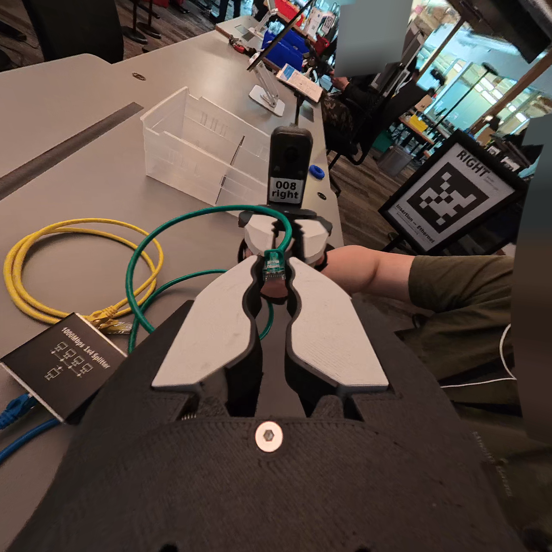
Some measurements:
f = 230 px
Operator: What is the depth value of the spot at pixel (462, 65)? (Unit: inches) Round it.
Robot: About 185 in from the camera.
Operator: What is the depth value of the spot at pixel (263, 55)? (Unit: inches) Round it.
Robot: About 32 in from the camera.
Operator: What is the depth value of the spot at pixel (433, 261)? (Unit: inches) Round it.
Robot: About 17 in from the camera.
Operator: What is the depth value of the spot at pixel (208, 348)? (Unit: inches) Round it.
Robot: About 3 in from the camera.
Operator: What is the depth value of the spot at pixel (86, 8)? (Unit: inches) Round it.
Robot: About 27 in from the camera.
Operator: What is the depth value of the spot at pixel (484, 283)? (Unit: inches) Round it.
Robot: About 15 in from the camera.
